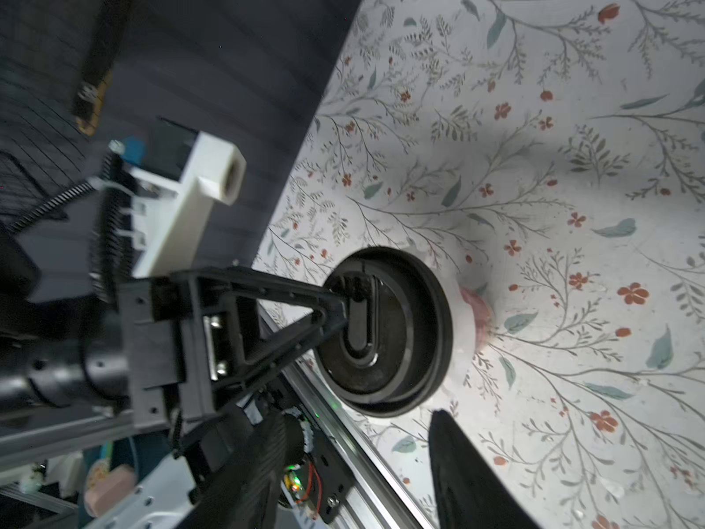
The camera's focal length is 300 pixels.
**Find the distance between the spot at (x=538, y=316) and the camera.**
26.4 cm.

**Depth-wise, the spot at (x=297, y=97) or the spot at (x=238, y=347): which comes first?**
The spot at (x=238, y=347).

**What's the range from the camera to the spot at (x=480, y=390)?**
28.6 cm.

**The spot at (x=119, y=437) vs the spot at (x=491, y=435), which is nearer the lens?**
The spot at (x=119, y=437).

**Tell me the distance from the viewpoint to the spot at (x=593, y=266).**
24.3 cm.

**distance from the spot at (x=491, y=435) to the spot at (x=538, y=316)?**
11.2 cm.

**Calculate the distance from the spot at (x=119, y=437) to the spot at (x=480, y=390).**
27.7 cm.

